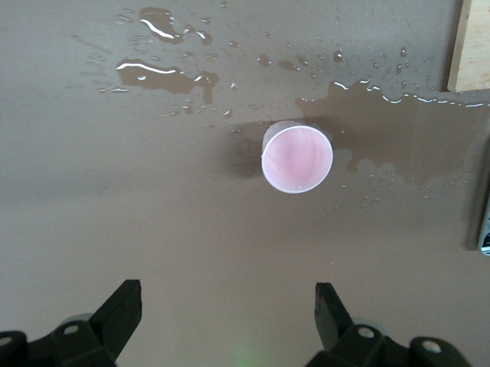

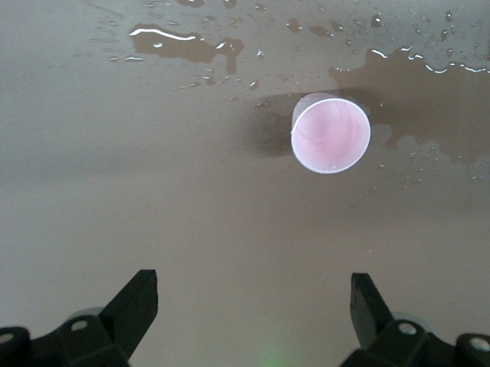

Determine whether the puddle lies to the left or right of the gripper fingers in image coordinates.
Right.
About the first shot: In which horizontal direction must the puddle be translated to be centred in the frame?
Left.
